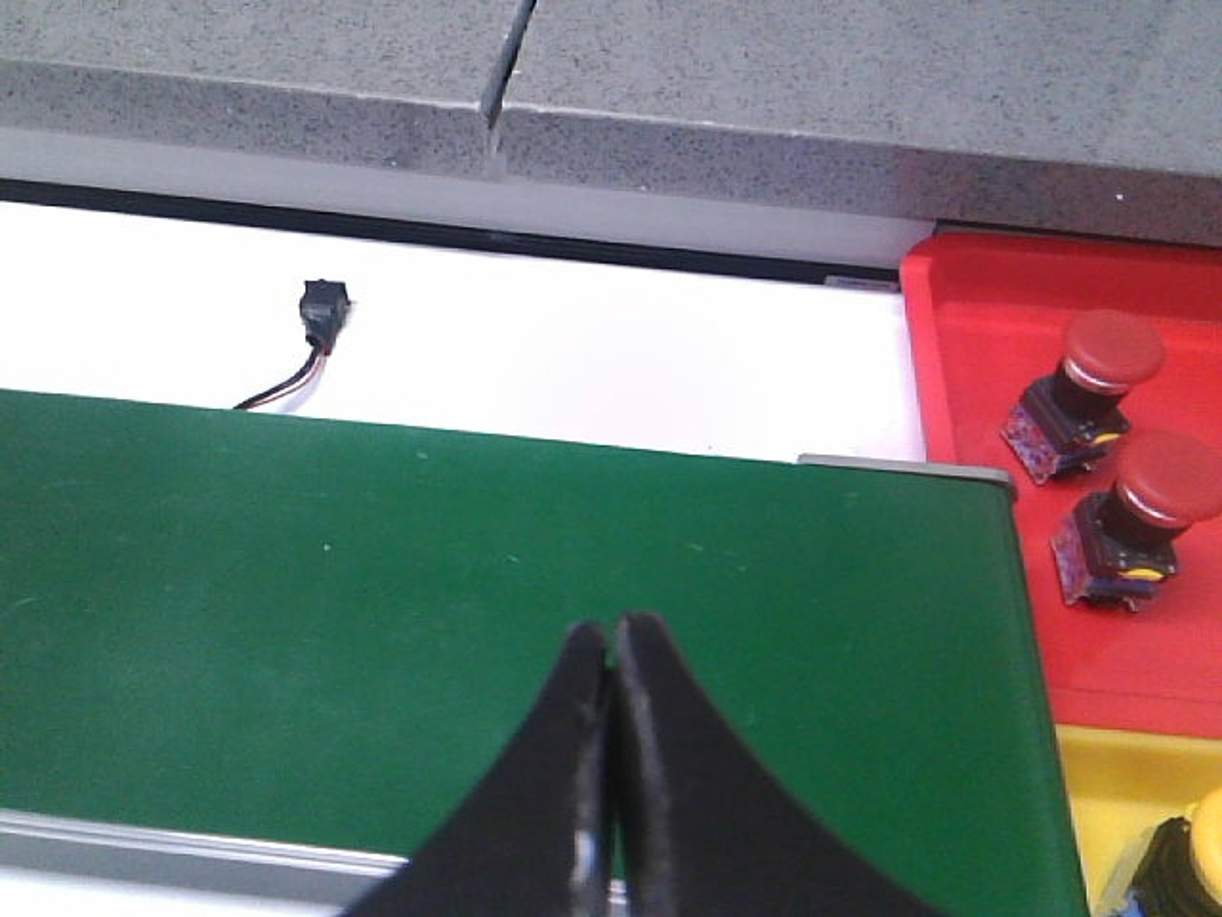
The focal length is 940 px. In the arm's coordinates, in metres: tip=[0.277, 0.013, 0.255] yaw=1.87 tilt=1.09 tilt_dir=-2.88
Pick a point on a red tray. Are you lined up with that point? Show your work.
Red tray: pixel (990, 300)
Spot straight below the gripper: below the picture
Offset right in the picture ~ 0.207 m
Offset up in the picture ~ 0.323 m
Picture right, in the arm's axes = (cos(yaw), sin(yaw)) = (cos(1.87), sin(1.87)) = (-0.295, 0.956)
Picture up, in the arm's axes = (-sin(yaw), cos(yaw)) = (-0.956, -0.295)
Move = offset right * picture right + offset up * picture up = 0.207 * (-0.295, 0.956) + 0.323 * (-0.956, -0.295) = (-0.370, 0.103) m
Target = tip + move = (0.277, 0.013) + (-0.370, 0.103) = (-0.093, 0.116) m
Distance to move = sqrt((-0.370)**2 + 0.103**2) = 0.384 m
Lined up (within 0.02 m)? 0.384 >= 0.02, so no
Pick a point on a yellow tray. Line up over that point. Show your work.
Yellow tray: pixel (1131, 782)
Spot straight below the gripper: below the picture
Offset right in the picture ~ 0.192 m
Offset up in the picture ~ 0.078 m
Picture right, in the arm's axes = (cos(yaw), sin(yaw)) = (cos(1.87), sin(1.87)) = (-0.295, 0.956)
Picture up, in the arm's axes = (-sin(yaw), cos(yaw)) = (-0.956, -0.295)
Move = offset right * picture right + offset up * picture up = 0.192 * (-0.295, 0.956) + 0.078 * (-0.956, -0.295) = (-0.131, 0.161) m
Target = tip + move = (0.277, 0.013) + (-0.131, 0.161) = (0.146, 0.174) m
Distance to move = sqrt((-0.131)**2 + 0.161**2) = 0.208 m
Lined up to begin with (within 0.02 m)? 0.208 >= 0.02, so no
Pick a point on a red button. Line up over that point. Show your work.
Red button: pixel (1169, 476)
Spot straight below the gripper: below the picture
Offset right in the picture ~ 0.206 m
Offset up in the picture ~ 0.160 m
Picture right, in the arm's axes = (cos(yaw), sin(yaw)) = (cos(1.87), sin(1.87)) = (-0.295, 0.956)
Picture up, in the arm's axes = (-sin(yaw), cos(yaw)) = (-0.956, -0.295)
Move = offset right * picture right + offset up * picture up = 0.206 * (-0.295, 0.956) + 0.160 * (-0.956, -0.295) = (-0.214, 0.150) m
Target = tip + move = (0.277, 0.013) + (-0.214, 0.150) = (0.063, 0.163) m
Distance to move = sqrt((-0.214)**2 + 0.150**2) = 0.261 m
Lined up to begin with (within 0.02 m)? 0.261 >= 0.02, so no
